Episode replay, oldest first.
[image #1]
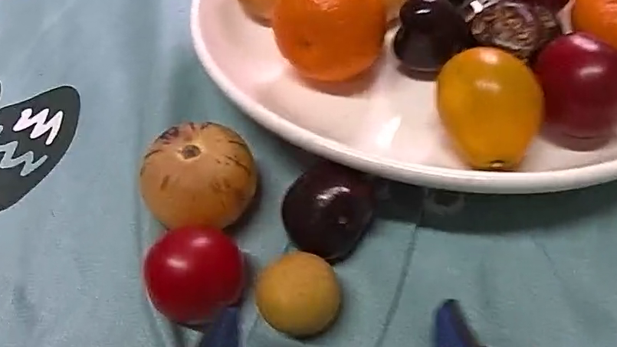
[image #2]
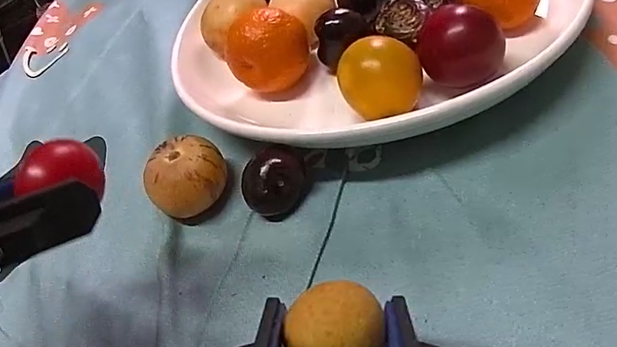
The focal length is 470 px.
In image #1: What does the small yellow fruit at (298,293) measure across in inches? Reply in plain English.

1.0 inches or so.

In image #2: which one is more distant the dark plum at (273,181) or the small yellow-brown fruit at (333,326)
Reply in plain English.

Probably the dark plum.

